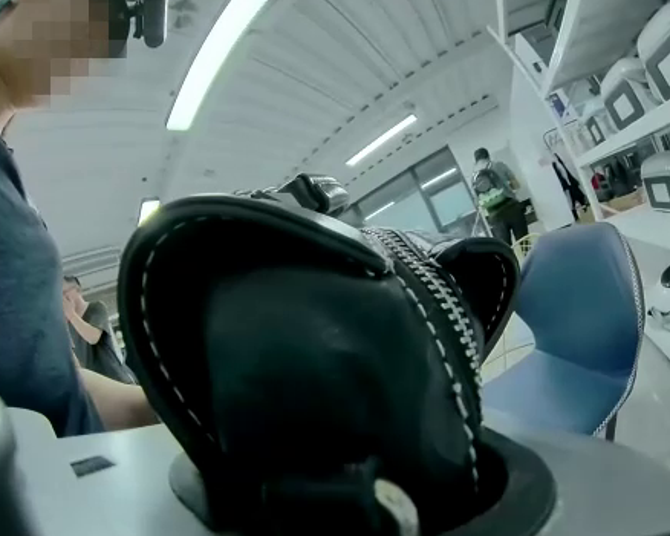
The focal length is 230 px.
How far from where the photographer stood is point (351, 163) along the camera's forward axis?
11.132ft

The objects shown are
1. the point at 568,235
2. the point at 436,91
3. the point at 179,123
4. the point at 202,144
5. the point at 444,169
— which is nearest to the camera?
the point at 568,235

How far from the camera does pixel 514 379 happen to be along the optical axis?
1.819ft

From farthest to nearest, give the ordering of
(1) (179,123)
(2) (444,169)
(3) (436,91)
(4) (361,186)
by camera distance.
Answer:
(4) (361,186) → (2) (444,169) → (3) (436,91) → (1) (179,123)

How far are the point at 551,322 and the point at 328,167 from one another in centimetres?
353.6

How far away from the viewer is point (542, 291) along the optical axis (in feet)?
1.819

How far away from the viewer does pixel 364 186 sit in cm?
488.6

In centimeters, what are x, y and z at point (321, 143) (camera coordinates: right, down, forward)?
(-21.5, -187.0, 328.2)

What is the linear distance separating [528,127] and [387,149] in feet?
8.275

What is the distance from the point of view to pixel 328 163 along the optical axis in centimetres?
340.0

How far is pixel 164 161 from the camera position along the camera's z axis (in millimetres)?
2126

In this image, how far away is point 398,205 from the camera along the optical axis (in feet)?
15.563

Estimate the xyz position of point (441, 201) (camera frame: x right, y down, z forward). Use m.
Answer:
(2.073, -1.344, 4.218)

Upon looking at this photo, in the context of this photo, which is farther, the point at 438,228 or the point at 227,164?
the point at 438,228

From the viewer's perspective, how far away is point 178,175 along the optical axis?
243.3 cm

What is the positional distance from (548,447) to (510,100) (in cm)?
489.9

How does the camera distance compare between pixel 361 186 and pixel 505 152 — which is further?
pixel 361 186

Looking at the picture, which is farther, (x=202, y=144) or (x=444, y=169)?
(x=444, y=169)

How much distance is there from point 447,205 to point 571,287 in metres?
4.219

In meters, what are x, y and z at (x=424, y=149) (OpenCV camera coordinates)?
(1.682, -2.320, 4.035)

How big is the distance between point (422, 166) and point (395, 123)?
176.1 cm

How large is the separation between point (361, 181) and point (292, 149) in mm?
2107

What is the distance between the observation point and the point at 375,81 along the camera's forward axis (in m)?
2.375
